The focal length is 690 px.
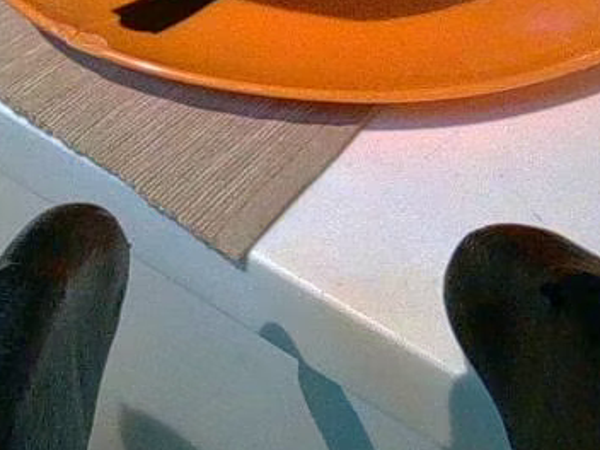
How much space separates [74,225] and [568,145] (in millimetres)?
146

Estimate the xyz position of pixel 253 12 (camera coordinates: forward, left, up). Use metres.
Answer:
(0.210, 0.015, 0.065)

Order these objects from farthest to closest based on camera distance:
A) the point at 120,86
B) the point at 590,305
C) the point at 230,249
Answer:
1. the point at 120,86
2. the point at 230,249
3. the point at 590,305

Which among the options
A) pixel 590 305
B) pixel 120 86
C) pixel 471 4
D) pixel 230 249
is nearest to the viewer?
pixel 590 305

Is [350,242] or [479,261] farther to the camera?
[350,242]

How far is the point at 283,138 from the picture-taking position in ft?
0.61

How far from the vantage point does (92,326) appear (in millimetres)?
89

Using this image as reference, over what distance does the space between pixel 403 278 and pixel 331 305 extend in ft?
0.06

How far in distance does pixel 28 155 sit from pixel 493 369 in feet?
0.50

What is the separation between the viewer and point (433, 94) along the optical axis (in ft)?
0.60

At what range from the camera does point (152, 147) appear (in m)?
0.18

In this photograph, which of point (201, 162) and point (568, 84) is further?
point (568, 84)

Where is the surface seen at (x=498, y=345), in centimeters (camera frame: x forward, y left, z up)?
(9.6, -2.6, -1.6)

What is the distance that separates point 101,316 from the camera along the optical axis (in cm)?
9.4

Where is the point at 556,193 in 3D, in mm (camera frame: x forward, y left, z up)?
(183, -65, 8)

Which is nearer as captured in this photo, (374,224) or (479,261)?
(479,261)

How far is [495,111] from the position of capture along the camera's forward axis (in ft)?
0.65

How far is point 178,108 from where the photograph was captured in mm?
191

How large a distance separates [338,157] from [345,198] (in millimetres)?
13

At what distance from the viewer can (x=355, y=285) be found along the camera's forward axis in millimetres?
164

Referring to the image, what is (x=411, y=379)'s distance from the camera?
16.3 cm

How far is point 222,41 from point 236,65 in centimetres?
1.5
